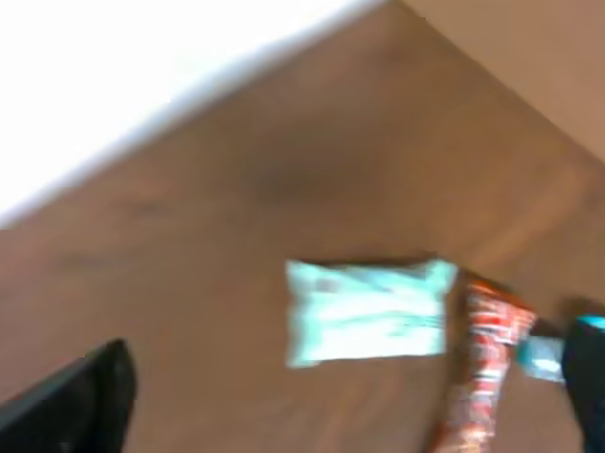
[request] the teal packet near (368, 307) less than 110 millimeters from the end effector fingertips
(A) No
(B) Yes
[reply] A
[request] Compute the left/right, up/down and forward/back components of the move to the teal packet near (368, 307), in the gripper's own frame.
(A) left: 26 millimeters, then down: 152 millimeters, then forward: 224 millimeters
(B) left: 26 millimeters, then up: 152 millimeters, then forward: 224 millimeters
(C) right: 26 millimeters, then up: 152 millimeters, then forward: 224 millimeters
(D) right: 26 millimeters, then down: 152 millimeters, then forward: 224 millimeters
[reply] D
